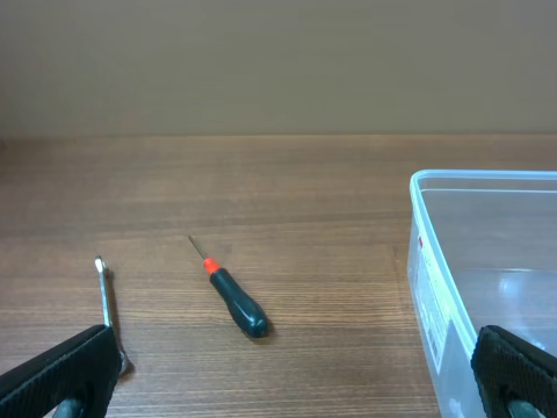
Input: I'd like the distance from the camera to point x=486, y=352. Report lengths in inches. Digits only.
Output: 3.4
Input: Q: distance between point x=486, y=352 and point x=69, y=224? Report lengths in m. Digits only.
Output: 0.451
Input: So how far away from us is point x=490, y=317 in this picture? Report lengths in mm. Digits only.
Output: 294
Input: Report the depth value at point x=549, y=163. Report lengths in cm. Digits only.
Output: 50.4
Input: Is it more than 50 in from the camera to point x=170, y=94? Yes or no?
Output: no
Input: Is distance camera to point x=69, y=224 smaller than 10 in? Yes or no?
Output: no
